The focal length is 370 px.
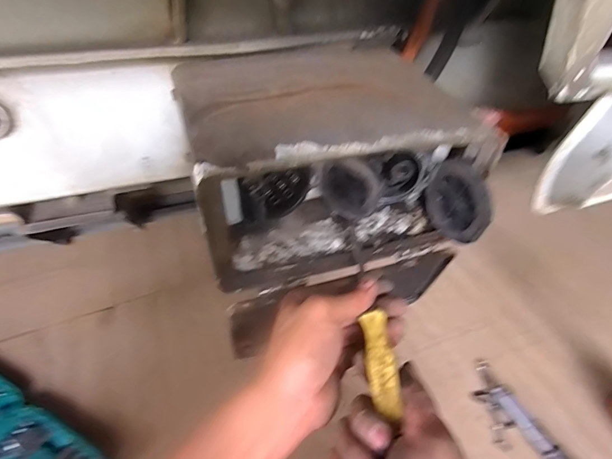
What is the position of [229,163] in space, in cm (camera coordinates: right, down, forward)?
(-5.0, -4.3, 24.5)

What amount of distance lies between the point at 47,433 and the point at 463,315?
0.769 m

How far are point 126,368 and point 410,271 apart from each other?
0.579 metres

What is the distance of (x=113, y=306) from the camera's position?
804mm

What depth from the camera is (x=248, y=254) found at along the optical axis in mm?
350

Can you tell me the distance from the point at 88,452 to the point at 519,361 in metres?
0.740

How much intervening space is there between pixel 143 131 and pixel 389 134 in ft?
0.881

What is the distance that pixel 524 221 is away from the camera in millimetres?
852

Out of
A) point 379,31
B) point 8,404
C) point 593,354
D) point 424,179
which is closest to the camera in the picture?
point 424,179

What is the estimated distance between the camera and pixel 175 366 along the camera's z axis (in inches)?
27.74

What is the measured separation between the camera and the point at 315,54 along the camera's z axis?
1.267 ft

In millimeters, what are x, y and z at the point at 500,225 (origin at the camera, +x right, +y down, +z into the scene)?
(473, -11, 884)

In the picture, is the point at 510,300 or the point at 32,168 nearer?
the point at 32,168

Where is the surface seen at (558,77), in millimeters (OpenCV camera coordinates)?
(188, -113, 270)

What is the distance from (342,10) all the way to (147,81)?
227 mm

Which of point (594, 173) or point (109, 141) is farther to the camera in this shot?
point (594, 173)

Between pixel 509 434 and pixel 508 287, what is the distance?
0.347 meters

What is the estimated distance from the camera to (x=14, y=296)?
2.747ft

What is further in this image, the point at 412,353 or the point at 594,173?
the point at 412,353

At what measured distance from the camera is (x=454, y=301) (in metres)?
0.807

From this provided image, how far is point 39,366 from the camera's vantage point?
0.721 m

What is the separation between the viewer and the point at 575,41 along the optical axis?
0.248 m

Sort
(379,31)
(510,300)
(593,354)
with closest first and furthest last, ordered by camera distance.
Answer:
1. (379,31)
2. (593,354)
3. (510,300)
